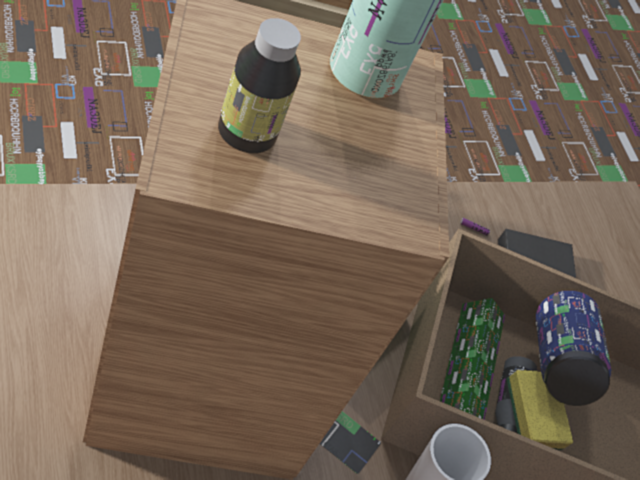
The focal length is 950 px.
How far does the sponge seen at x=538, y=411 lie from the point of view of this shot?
116.0 centimeters.

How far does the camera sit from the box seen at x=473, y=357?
120.0 centimeters.

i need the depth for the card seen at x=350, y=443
114.3 centimeters.

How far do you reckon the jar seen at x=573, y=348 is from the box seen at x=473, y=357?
13.2 centimeters.

